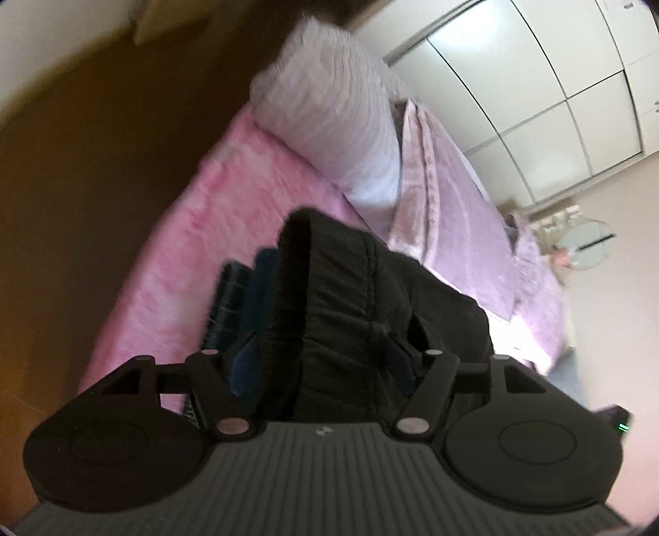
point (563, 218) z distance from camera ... 185 centimeters
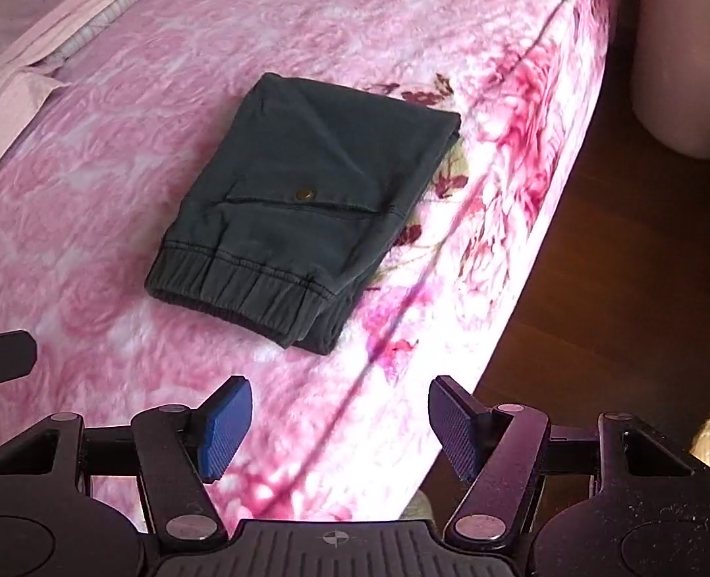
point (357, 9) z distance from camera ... 67 centimeters
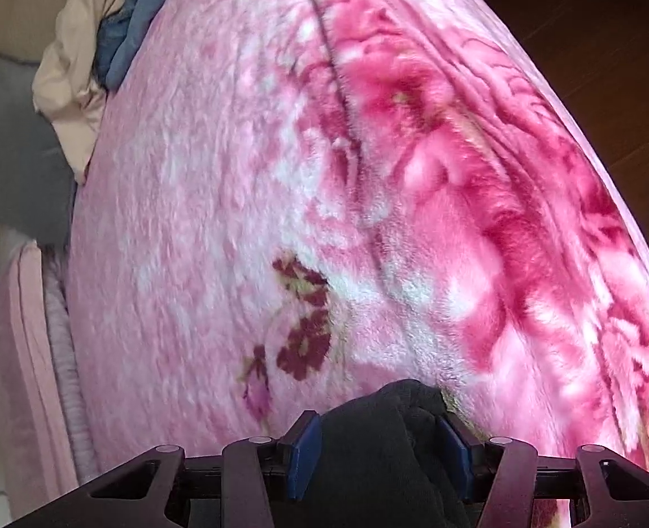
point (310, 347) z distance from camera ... 22 centimeters
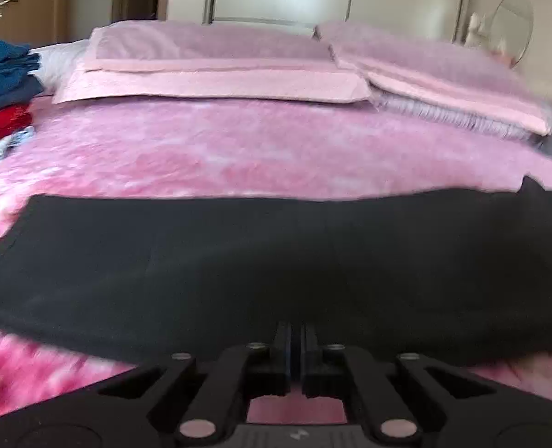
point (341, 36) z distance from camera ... 81 centimeters
